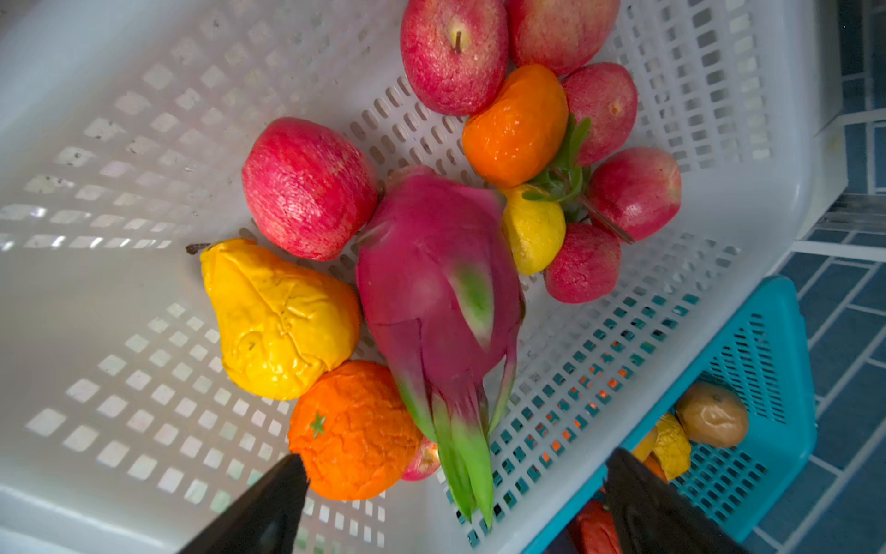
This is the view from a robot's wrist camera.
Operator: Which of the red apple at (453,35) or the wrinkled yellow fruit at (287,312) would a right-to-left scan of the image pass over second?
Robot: The wrinkled yellow fruit.
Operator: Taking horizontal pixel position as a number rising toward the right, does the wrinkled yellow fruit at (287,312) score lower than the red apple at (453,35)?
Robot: Yes.
